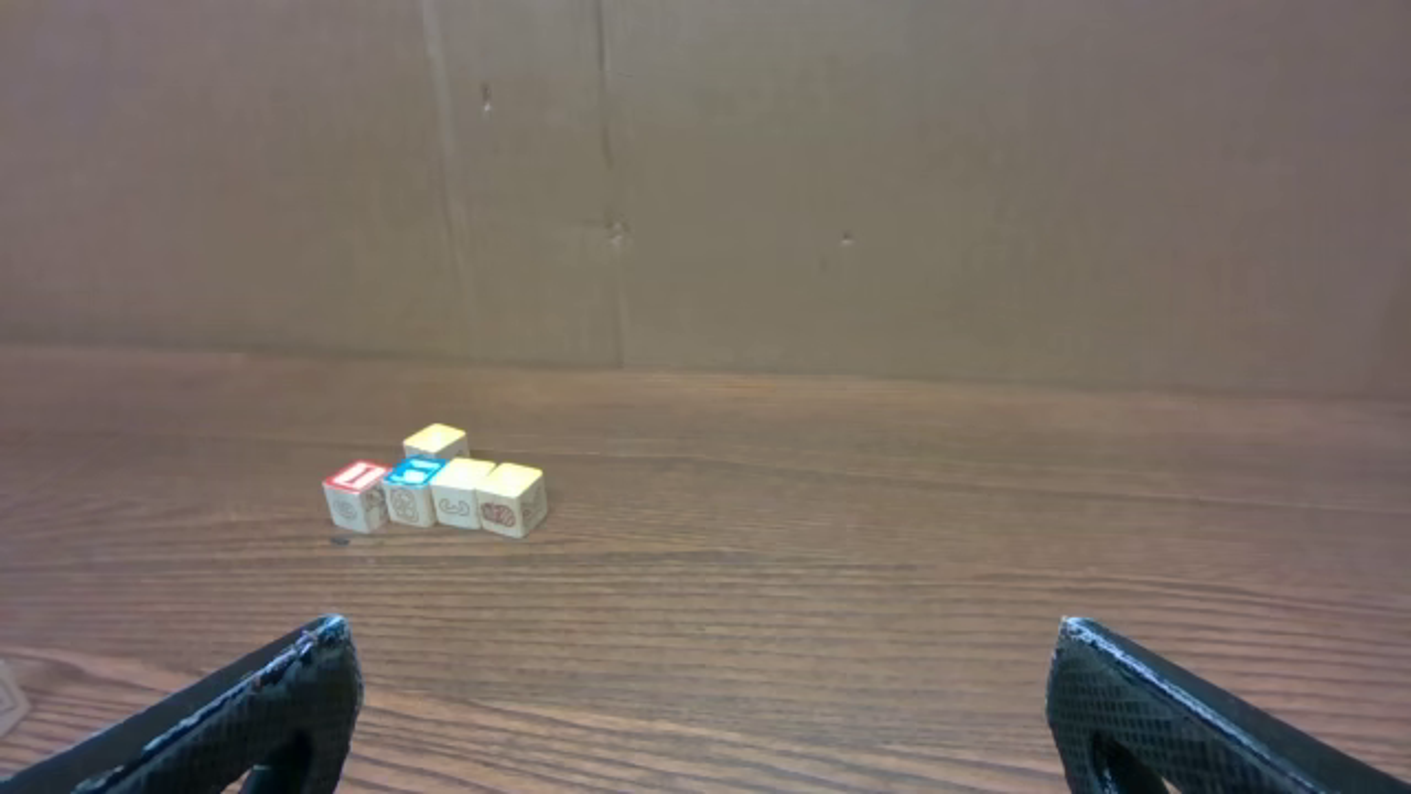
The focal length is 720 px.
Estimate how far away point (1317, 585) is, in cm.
37.1
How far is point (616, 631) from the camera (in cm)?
35.4
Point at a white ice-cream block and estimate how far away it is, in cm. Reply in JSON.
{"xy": [356, 486], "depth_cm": 42.5}
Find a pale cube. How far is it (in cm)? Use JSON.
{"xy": [437, 442], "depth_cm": 47.3}
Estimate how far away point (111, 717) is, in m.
0.31
